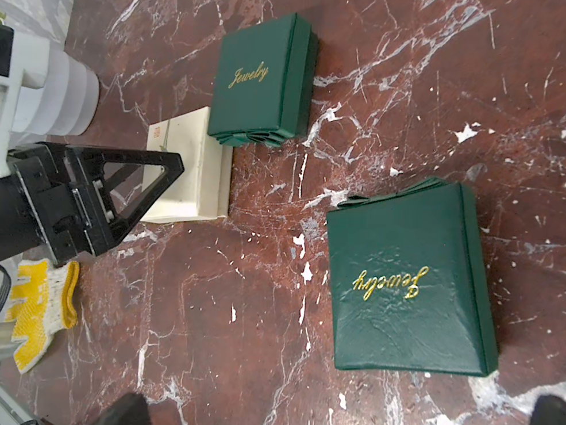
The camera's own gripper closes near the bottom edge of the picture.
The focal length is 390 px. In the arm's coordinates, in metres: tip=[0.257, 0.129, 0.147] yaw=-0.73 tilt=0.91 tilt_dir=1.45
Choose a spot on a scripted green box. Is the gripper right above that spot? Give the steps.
Scripted green box: pixel (408, 276)
Where the gripper would land: (471, 356)
Error right in the picture ≈ -0.029 m
Error up in the picture ≈ 0.033 m
Picture right, in the arm's axes = (cos(yaw), sin(yaw)) = (cos(-0.73), sin(-0.73)) = (0.745, -0.667)
Picture up, in the arm's axes = (-sin(yaw), cos(yaw)) = (0.667, 0.745)
Move = error right × picture right + error up × picture up = -0.029 × (0.745, -0.667) + 0.033 × (0.667, 0.745) = (0.000, 0.044) m
New position = tip + move = (0.257, 0.129) + (0.000, 0.044) = (0.257, 0.173) m
Length of the move = √(0.000² + 0.044²) = 0.044 m
Lined up (within 0.02 m)? 0.044 ≥ 0.02, so no
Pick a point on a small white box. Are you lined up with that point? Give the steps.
Small white box: pixel (194, 199)
Where the gripper would land: (471, 356)
Error right in the picture ≈ -0.219 m
Error up in the picture ≈ 0.094 m
Picture right, in the arm's axes = (cos(yaw), sin(yaw)) = (cos(-0.73), sin(-0.73)) = (0.745, -0.667)
Picture up, in the arm's axes = (-sin(yaw), cos(yaw)) = (0.667, 0.745)
Move = error right × picture right + error up × picture up = -0.219 × (0.745, -0.667) + 0.094 × (0.667, 0.745) = (-0.100, 0.216) m
New position = tip + move = (0.257, 0.129) + (-0.100, 0.216) = (0.157, 0.345) m
Length of the move = √((-0.100)² + 0.216²) = 0.238 m
Lined up (within 0.02 m)? 0.238 ≥ 0.02, so no
